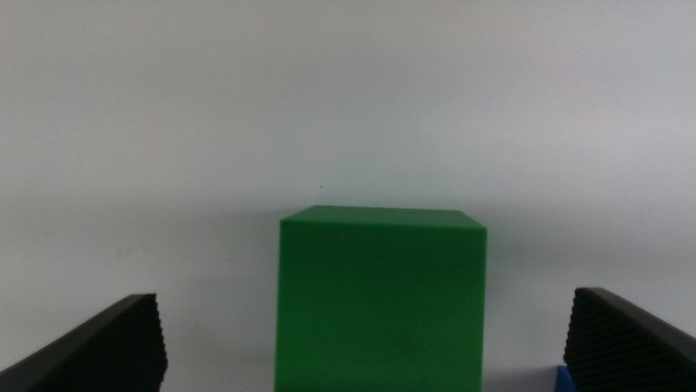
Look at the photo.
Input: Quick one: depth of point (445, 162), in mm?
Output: 168 millimeters
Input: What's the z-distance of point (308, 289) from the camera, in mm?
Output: 124 millimeters
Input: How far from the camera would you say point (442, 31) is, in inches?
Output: 6.6 inches
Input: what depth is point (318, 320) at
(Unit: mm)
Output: 124 millimeters
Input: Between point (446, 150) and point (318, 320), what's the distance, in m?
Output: 0.076 meters
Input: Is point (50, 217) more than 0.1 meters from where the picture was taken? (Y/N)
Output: Y
